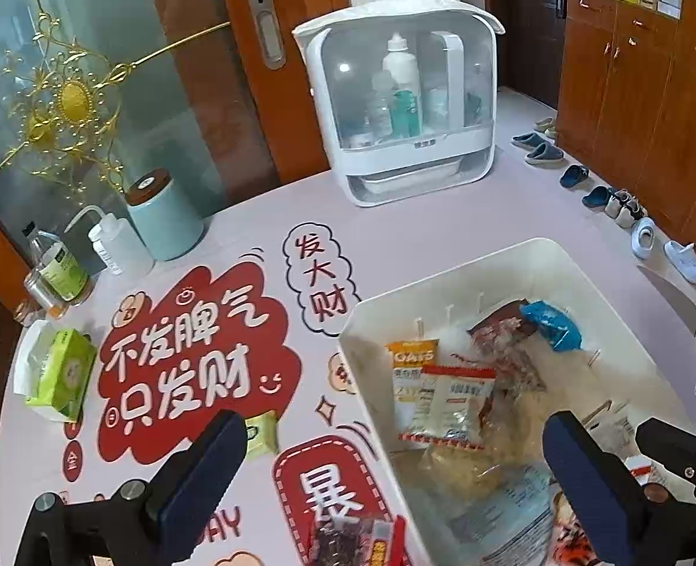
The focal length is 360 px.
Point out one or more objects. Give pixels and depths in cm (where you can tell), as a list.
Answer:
- teal canister (164, 214): 52.8 cm
- green tissue pack (60, 367)
- small yellow-green packet (264, 435): 33.7 cm
- blue packet (553, 326): 32.1 cm
- oat packet (455, 405): 27.7 cm
- white bin (511, 258): 34.7 cm

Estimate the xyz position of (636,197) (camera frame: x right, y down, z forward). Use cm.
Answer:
(148.2, -49.3, 141.7)

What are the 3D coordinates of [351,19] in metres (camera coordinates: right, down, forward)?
(-0.007, -0.329, 0.366)

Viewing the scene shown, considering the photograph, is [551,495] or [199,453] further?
[551,495]

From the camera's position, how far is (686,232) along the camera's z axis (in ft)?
3.756

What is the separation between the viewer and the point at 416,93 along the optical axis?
460 millimetres

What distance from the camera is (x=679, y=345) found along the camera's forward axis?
0.298 metres

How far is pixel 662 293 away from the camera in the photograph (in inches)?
26.61

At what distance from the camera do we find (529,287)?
380 mm

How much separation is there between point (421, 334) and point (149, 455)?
35.9 centimetres

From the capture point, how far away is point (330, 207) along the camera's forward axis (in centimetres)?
58.5

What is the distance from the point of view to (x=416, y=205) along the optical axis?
0.546 metres

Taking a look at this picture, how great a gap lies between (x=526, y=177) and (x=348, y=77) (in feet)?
1.123

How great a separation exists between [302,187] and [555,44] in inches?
102.71

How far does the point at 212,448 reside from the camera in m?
0.089

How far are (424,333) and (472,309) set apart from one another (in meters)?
0.061

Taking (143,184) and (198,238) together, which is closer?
(143,184)

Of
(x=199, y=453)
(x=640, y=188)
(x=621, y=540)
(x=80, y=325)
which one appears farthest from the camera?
(x=640, y=188)
